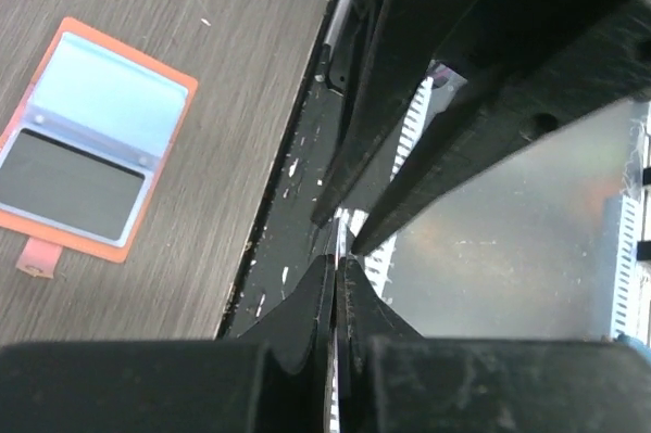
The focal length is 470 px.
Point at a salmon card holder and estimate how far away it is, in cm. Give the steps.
Position in the image: (64, 186)
Edge pixels: (24, 270), (135, 49)
Size in the image = √((135 − 24)² + (270 − 49)²) = 247 px
Real size ≈ 18.3 cm
Depth = focal length × real size / size in the image = 470 × 18.3 / 247 = 34.8 cm
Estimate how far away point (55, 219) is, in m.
0.32
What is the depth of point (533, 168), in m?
0.57
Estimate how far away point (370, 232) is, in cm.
16.0
